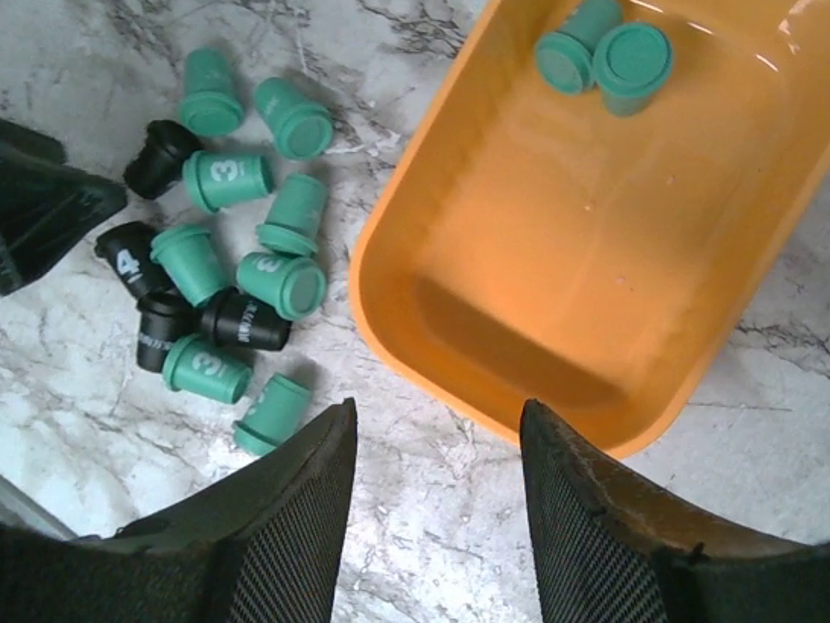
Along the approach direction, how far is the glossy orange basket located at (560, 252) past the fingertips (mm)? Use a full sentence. The along-axis distance from the fingertips to the glossy orange basket located at (560, 252) works out to 166 mm.
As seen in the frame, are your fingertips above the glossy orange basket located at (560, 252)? No.
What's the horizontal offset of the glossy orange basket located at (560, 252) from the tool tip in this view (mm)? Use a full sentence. The side offset from the fingertips to the glossy orange basket located at (560, 252) works out to 67 mm to the right.
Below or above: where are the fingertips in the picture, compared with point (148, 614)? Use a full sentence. The fingertips appear above point (148, 614) in the picture.
